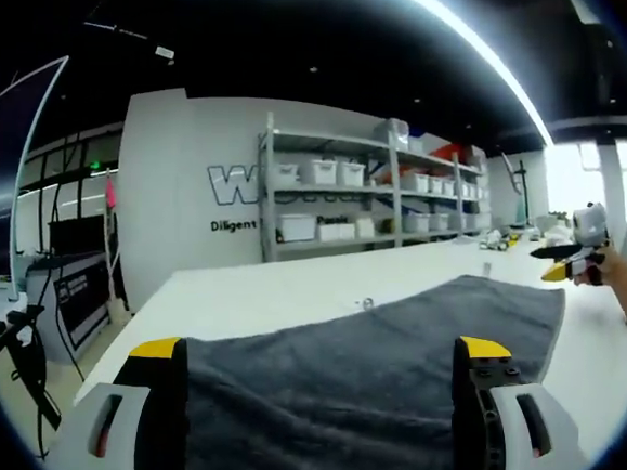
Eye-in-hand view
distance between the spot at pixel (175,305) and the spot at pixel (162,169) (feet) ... 7.4
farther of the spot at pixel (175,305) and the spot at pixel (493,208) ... spot at pixel (493,208)
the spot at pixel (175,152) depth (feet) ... 6.9
